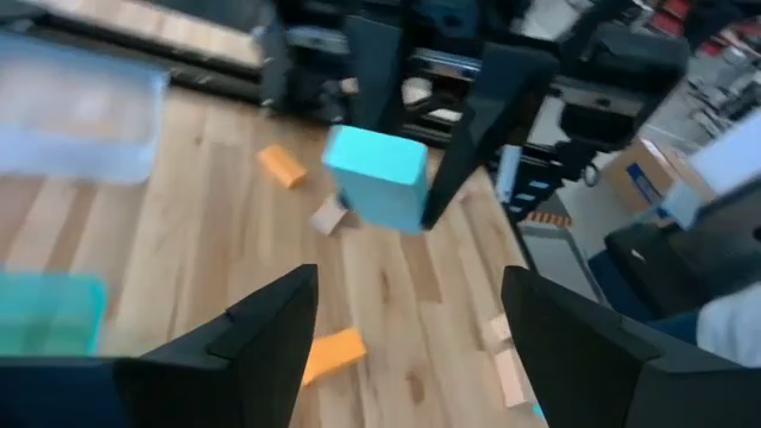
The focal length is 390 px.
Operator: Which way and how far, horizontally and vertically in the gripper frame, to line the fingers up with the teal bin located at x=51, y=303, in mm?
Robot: Left: 274 mm, down: 112 mm
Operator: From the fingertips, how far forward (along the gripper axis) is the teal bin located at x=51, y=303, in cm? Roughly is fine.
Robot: 16 cm
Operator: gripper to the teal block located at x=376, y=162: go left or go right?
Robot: Left
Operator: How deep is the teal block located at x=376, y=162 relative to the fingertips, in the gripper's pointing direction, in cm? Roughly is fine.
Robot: 2 cm
